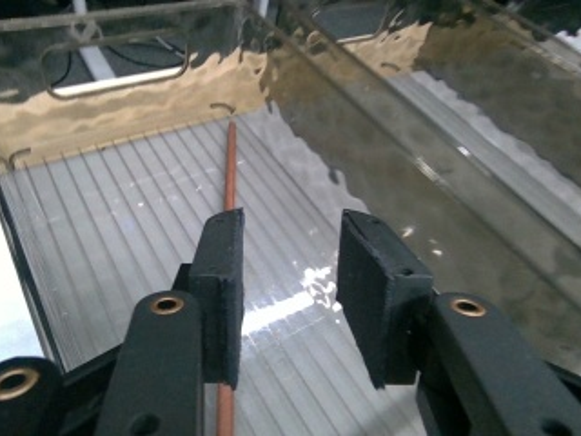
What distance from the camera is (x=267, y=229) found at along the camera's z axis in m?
0.23

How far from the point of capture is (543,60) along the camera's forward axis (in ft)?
0.99

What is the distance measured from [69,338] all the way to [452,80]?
1.156ft

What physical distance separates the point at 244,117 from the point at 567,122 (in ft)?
0.76

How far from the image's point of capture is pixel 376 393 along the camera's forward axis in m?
0.18

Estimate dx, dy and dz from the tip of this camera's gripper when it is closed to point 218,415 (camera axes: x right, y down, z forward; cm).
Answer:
(-3.0, 7.4, 4.5)

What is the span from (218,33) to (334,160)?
111 millimetres

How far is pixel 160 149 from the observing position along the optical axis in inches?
9.68

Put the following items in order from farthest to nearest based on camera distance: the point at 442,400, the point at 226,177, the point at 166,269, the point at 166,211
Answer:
the point at 226,177
the point at 166,211
the point at 166,269
the point at 442,400

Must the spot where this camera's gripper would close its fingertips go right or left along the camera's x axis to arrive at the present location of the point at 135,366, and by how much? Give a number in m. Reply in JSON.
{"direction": "left", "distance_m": 0.023}

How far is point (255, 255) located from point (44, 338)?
0.13 m

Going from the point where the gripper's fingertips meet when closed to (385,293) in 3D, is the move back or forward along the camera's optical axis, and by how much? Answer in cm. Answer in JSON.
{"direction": "back", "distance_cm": 3.6}

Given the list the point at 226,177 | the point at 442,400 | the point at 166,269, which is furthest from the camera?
the point at 226,177

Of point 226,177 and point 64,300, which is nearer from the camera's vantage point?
point 64,300

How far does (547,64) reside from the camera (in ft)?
0.99

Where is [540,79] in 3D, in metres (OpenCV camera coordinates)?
(0.184, -0.103, 0.306)

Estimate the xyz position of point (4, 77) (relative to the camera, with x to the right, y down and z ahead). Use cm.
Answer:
(-14.7, -7.2, 18.8)

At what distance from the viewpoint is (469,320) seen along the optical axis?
6.8 cm

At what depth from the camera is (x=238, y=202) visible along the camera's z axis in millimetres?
233

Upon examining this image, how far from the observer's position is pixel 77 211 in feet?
0.67

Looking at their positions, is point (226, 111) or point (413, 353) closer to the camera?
point (413, 353)

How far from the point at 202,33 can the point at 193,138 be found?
6.5 cm

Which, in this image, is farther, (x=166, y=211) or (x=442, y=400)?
(x=166, y=211)

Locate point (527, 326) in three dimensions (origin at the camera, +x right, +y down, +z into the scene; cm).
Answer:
(9.1, 4.2, 16.0)

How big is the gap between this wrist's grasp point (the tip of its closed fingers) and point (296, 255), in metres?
0.11

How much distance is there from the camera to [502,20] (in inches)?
12.37

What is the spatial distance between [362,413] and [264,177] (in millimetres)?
142
